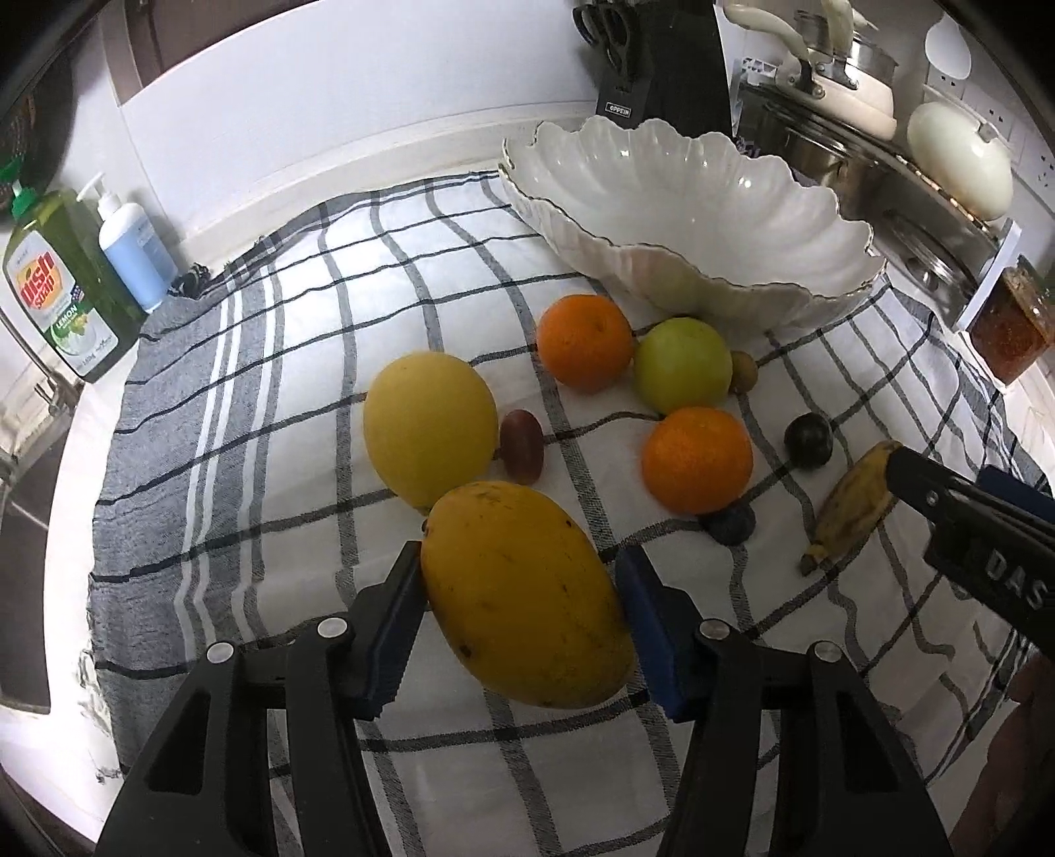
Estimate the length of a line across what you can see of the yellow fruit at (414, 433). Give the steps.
Real size ~ 5.5 cm
Endpoints: (371, 463), (486, 385)
Size in pixels = sqrt((486 - 371)**2 + (463 - 385)**2) = 139 px
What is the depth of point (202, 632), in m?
0.140
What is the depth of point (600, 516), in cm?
16.9
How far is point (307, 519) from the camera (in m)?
0.173
